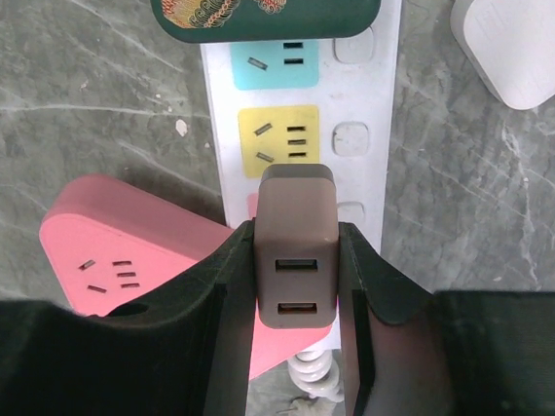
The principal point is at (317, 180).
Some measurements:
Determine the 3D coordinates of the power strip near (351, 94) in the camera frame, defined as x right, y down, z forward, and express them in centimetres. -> [1.4, -3.5, 17.6]
